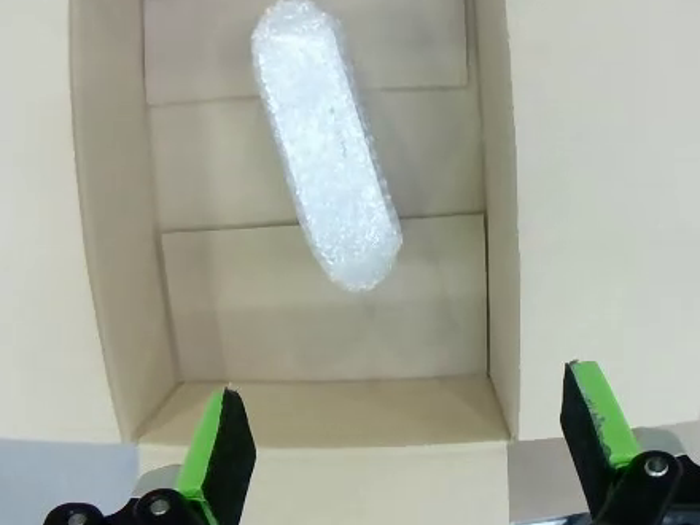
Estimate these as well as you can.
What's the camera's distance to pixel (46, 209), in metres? 0.321 metres.
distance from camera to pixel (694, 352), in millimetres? 297 millimetres.
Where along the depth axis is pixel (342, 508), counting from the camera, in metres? 0.340 metres.
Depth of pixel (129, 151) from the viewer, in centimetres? 38.2 centimetres.
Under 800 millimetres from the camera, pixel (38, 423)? Yes.
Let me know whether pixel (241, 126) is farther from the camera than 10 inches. Yes.
